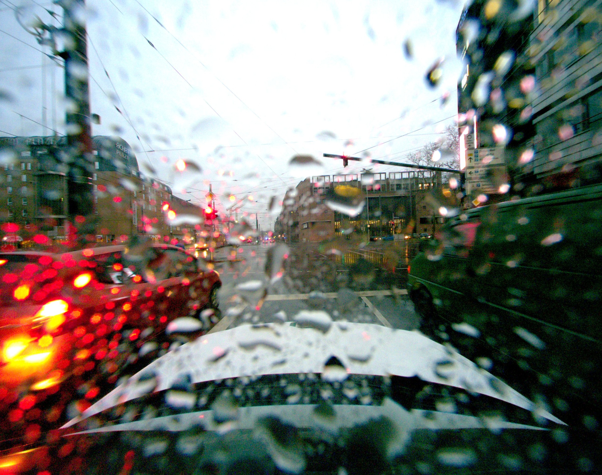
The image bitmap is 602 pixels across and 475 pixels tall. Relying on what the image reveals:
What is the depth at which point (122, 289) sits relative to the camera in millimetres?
2538

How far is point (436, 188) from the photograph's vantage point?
595 inches

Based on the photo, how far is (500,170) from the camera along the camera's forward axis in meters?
13.7

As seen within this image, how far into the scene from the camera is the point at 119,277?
8.52 ft

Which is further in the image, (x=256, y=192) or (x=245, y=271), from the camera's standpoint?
(x=256, y=192)

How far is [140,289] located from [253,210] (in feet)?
35.3

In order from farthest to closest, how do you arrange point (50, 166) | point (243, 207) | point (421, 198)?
point (421, 198) → point (243, 207) → point (50, 166)

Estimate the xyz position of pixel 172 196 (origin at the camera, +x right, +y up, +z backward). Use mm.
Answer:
(-7002, 2074, -11851)

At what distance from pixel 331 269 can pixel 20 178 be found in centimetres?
8317

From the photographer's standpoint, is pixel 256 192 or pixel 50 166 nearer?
pixel 50 166

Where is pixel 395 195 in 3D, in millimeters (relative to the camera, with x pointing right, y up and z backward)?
(26862, 11923, -67135)

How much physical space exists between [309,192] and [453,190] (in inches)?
2201

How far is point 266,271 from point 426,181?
12549 millimetres

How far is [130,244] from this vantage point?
9.67 ft

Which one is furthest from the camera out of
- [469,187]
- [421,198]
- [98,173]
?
[421,198]

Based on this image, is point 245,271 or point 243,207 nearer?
point 245,271

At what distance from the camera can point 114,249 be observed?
8.54 feet

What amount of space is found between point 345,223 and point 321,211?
8310 millimetres

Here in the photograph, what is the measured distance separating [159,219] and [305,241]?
4969cm

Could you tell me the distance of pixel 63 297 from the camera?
206 cm

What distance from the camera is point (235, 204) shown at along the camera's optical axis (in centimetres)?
1290

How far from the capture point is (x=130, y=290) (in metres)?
2.64

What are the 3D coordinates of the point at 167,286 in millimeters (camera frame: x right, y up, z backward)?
(-1993, -710, -3251)
